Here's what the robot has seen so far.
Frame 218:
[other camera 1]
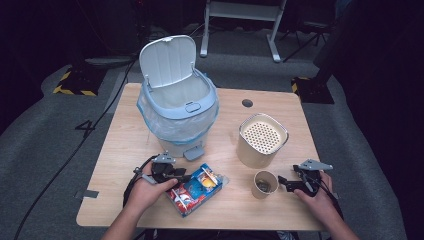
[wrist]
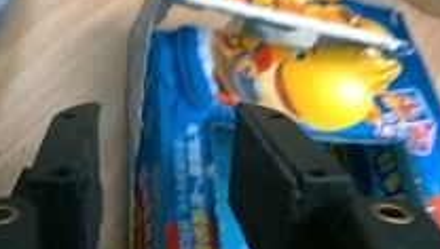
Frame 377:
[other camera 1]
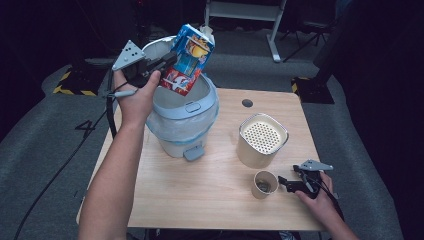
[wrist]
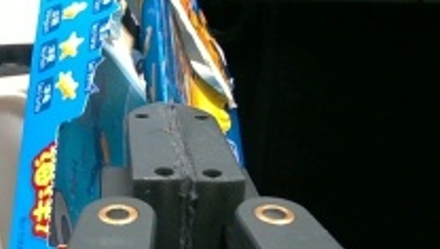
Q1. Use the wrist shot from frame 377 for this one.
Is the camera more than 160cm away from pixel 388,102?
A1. nope

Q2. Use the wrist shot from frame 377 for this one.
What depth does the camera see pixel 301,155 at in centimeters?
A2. Looks like 144.1cm.

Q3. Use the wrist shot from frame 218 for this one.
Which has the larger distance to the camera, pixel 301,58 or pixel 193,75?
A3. Pixel 301,58 is further away.

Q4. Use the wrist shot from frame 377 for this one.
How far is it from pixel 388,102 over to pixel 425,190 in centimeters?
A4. I'd say 23.2cm.

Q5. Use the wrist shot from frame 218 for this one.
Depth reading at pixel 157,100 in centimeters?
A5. Depth: 12.7cm.

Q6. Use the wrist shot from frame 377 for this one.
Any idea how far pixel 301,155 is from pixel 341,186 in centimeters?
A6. Estimated: 15.4cm.

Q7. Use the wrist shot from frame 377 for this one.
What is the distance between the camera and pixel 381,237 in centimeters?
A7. About 127.8cm from the camera.

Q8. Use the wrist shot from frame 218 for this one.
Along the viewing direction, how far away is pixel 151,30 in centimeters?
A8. Roughly 14.1cm.

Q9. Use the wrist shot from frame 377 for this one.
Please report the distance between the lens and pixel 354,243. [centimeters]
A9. 133.4cm.

